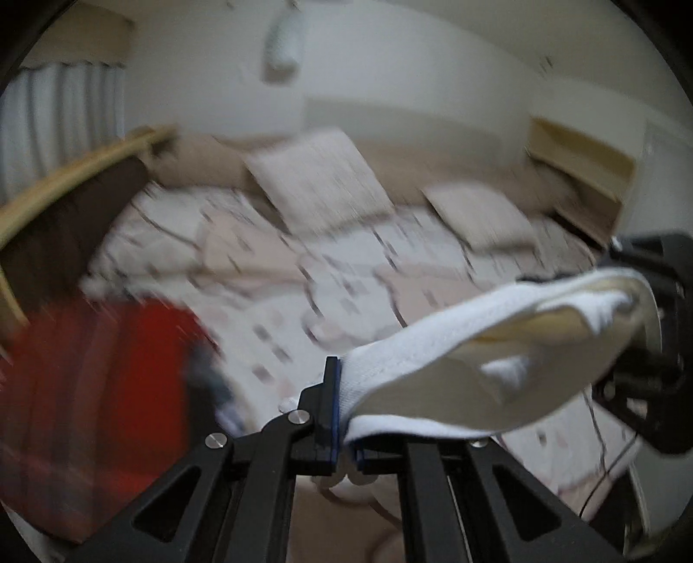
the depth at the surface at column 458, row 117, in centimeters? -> It's roughly 106.0 cm from the lens.
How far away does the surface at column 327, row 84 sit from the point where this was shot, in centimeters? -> About 86.2 cm.
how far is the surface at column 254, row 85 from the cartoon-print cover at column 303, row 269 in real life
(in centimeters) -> Somewhere around 86.8 cm.
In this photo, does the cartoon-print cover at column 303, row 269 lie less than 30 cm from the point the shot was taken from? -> no
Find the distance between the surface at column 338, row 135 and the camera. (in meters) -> It's about 0.789 m away.
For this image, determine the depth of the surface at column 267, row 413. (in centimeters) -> It's about 33.8 cm away.
